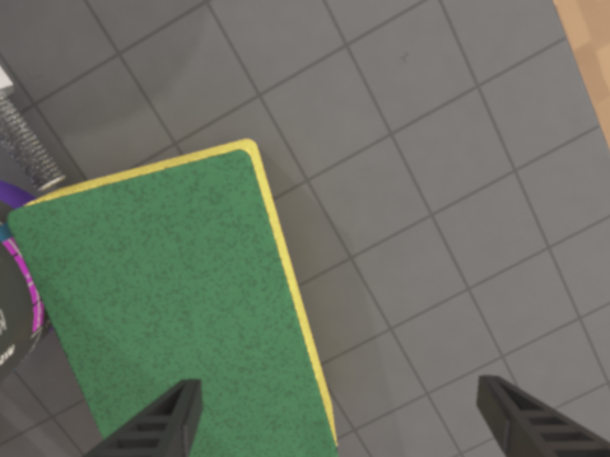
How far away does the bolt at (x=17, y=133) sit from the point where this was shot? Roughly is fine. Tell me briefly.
About 16 centimetres from the camera.
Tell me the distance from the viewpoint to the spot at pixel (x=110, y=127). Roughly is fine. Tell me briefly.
Approximately 17 centimetres.
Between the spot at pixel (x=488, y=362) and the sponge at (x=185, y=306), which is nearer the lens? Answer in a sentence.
It looks like the sponge at (x=185, y=306) is nearer.
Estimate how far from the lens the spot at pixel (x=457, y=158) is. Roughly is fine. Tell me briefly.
Close to 18 centimetres.
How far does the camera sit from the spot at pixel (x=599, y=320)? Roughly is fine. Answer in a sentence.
The camera is 20 centimetres from the spot at pixel (x=599, y=320).
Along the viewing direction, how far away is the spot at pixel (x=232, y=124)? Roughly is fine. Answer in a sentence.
I'd estimate 17 centimetres.
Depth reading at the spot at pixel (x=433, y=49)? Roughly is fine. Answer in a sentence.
That's 17 centimetres.
